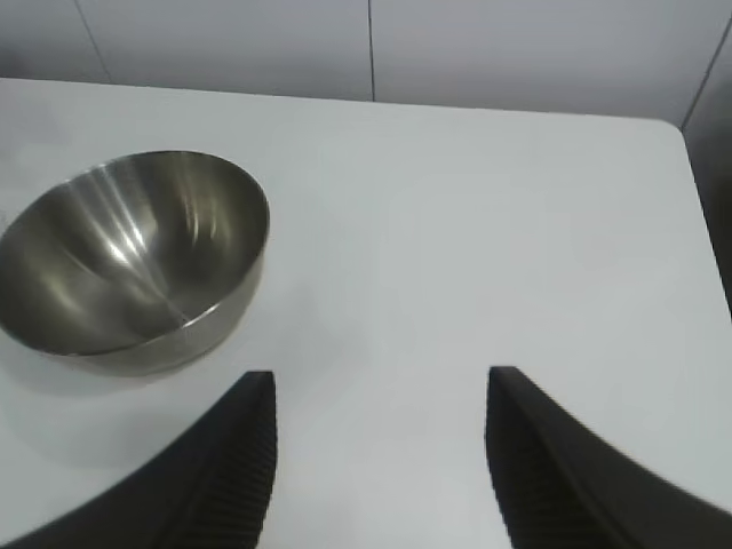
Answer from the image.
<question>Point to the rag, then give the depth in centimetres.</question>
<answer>Rag not visible</answer>
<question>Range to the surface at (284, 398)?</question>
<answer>43.9 centimeters</answer>
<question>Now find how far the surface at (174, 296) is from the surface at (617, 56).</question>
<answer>52.7 centimeters</answer>
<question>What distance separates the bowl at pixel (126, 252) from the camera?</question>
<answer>52.5 centimeters</answer>
